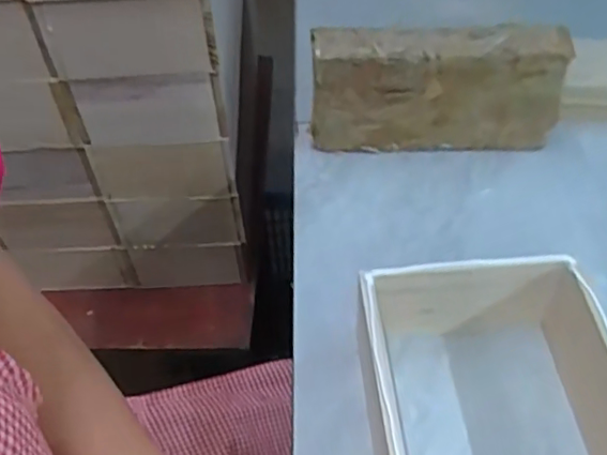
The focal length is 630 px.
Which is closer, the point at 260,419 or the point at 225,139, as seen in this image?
the point at 260,419

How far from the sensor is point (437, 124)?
1.839 feet

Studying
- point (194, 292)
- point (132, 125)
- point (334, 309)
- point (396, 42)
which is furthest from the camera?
point (194, 292)

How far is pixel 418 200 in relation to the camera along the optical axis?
543 millimetres

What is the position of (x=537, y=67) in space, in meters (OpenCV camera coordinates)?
(0.189, -0.128, 0.512)

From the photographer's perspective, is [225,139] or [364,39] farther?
[225,139]

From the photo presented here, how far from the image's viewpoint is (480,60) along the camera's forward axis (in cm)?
51.5

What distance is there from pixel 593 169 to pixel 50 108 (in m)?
0.484

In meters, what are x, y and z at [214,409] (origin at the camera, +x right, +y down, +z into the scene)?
(-0.076, 0.155, 0.534)

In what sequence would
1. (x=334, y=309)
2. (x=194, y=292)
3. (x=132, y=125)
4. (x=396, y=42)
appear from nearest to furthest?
(x=334, y=309), (x=396, y=42), (x=132, y=125), (x=194, y=292)

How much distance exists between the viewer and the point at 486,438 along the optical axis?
1.310 feet

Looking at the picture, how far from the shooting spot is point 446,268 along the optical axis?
0.406m

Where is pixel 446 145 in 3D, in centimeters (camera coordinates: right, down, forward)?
(13.1, -7.5, 57.9)

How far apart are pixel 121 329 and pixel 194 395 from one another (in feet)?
0.801

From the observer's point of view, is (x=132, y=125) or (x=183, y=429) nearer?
(x=183, y=429)

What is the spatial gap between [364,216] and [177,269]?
1.050 ft

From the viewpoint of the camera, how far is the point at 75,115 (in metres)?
0.594

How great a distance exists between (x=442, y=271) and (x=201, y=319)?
421mm

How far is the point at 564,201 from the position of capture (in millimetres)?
515

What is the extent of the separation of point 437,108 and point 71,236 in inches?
17.15

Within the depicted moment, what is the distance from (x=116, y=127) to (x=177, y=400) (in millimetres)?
261

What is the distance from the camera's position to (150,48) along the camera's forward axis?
540 millimetres

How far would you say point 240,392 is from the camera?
552mm
